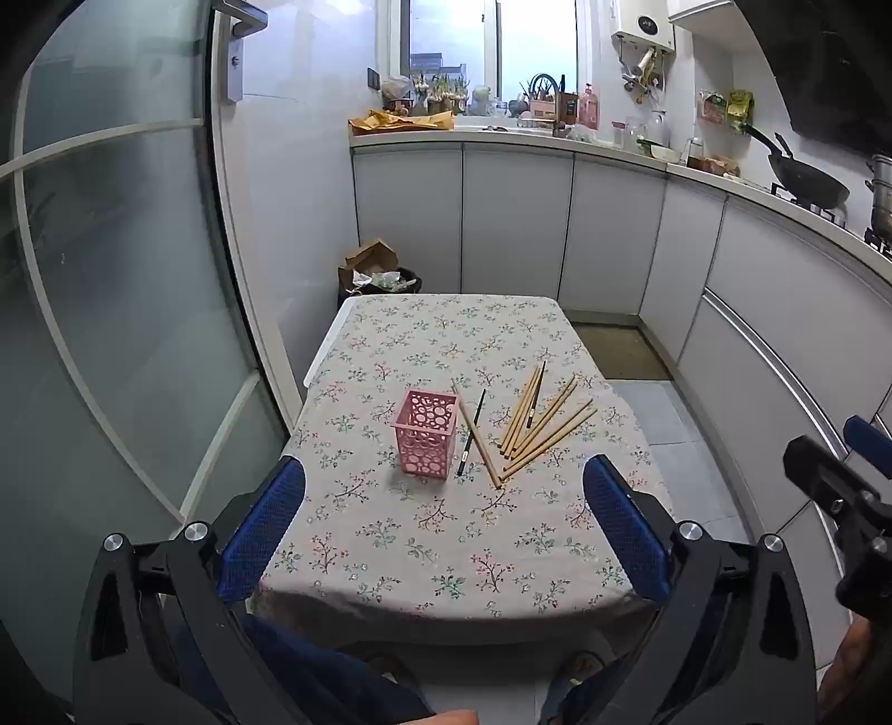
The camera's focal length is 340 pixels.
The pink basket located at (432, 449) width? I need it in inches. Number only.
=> 3.0
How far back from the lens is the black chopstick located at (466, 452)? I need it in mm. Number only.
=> 519
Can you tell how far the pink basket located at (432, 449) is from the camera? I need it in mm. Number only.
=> 447
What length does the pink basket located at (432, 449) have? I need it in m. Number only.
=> 0.122
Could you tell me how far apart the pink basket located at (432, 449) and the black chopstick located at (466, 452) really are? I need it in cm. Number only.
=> 9.0
